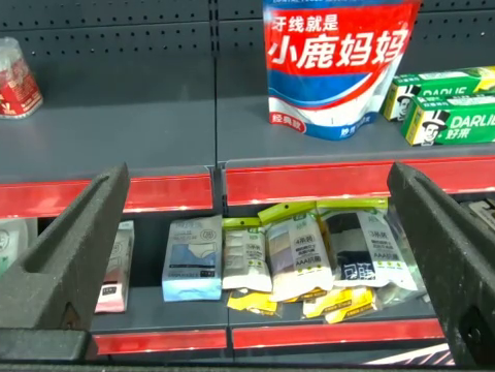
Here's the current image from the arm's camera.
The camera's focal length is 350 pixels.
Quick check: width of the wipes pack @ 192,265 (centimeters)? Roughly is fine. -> about 11 cm
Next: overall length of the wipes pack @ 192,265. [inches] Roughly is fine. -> about 7 in
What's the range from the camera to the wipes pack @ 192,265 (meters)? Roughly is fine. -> about 0.71 m
